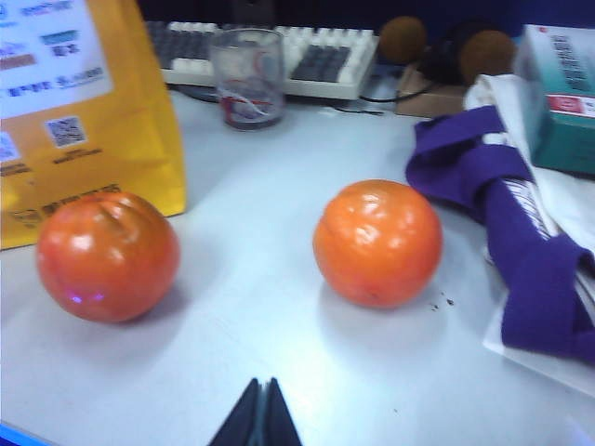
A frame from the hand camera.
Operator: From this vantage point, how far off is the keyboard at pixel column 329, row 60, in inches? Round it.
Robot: 20
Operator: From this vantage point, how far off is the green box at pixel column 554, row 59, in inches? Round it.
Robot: 12
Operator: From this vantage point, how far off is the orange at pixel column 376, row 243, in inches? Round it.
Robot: 9
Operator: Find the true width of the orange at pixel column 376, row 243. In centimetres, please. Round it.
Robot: 7
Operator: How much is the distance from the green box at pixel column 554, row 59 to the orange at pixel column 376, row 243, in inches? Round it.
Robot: 8
